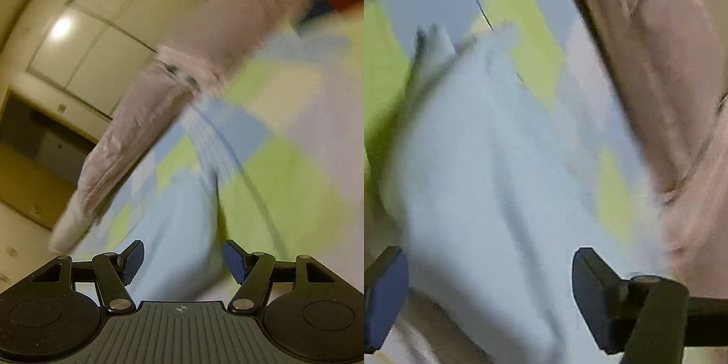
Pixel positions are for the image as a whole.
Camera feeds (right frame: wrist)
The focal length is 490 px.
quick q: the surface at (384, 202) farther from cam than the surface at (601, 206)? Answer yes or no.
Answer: No.
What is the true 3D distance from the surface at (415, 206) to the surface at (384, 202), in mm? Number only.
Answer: 16
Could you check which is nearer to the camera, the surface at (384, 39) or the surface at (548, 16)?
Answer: surface at (384, 39)
